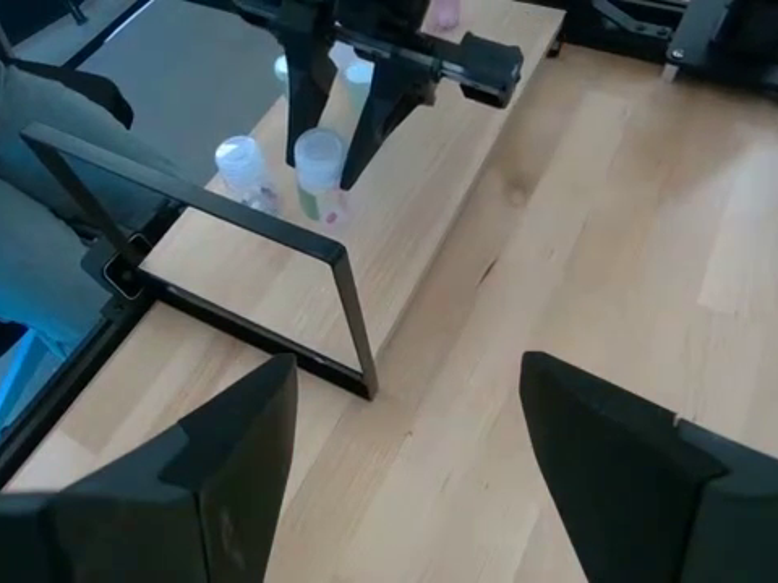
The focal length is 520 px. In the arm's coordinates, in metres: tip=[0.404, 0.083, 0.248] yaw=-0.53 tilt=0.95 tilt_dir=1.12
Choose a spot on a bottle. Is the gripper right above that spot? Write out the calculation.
Bottle: pixel (320, 167)
Going straight down, the gripper lands at: (438, 542)
Error right in the picture ≈ -0.055 m
Error up in the picture ≈ 0.182 m
Picture right, in the arm's axes = (cos(yaw), sin(yaw)) = (cos(-0.53), sin(-0.53)) = (0.863, -0.506)
Picture up, in the arm's axes = (-sin(yaw), cos(yaw)) = (0.506, 0.863)
Move = error right · picture right + error up · picture up = -0.055 · (0.863, -0.506) + 0.182 · (0.506, 0.863) = (0.045, 0.185) m
Goal = tip + move = (0.404, 0.083) + (0.045, 0.185) = (0.449, 0.268) m
Distance to move = √(0.045² + 0.185²) = 0.190 m
Lined up (within 0.02 m)? 0.190 ≥ 0.02, so no
